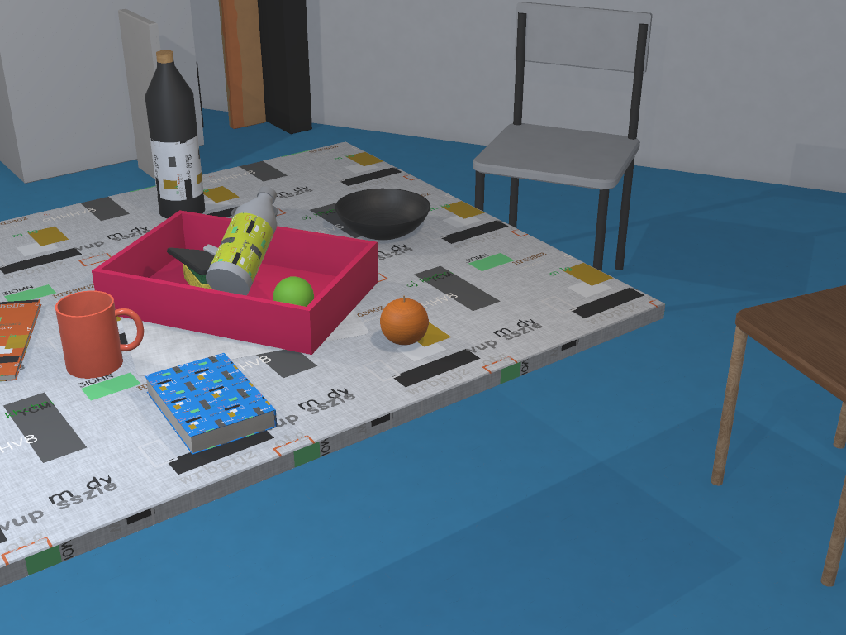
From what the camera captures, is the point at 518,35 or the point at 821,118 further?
the point at 821,118

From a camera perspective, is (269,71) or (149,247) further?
(269,71)

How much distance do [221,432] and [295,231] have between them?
1.709 feet

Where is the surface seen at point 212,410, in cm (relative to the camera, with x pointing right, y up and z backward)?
(-28.0, -12.4, -142.9)

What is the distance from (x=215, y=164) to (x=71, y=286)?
275.2 cm

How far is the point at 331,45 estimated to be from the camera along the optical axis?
187.31 inches

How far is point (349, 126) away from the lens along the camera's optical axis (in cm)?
491.1

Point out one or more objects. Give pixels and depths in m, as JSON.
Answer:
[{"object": "bowl", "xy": [382, 212], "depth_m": 2.058}, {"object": "book", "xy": [210, 403], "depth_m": 1.445}]

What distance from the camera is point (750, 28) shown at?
408.4 cm

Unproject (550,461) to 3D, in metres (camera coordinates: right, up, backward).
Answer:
(0.317, -0.358, -2.665)

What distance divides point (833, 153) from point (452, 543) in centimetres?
261.5

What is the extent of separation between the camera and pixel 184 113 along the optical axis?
1.97m

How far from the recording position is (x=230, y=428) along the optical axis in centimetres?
140.7

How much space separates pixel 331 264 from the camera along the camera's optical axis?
1.83 m

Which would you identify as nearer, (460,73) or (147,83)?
(147,83)

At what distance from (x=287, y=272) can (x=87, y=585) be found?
907 millimetres

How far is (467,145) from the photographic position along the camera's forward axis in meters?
4.70

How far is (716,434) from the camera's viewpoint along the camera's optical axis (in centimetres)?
277.1
